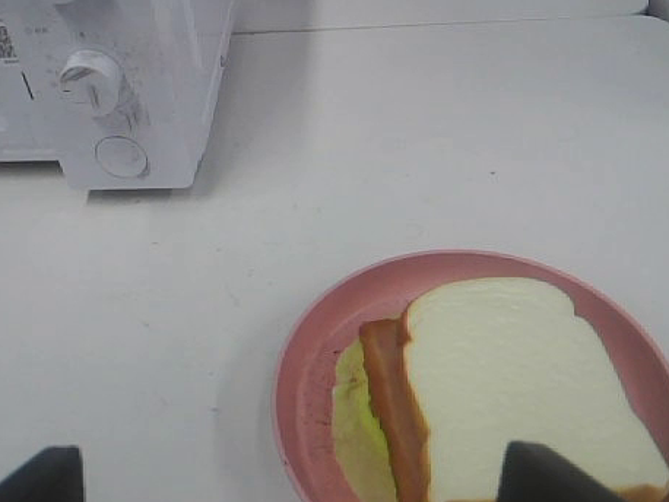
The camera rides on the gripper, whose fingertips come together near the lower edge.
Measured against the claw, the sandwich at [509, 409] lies right.
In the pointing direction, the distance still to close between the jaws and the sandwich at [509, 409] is 0.201 m.
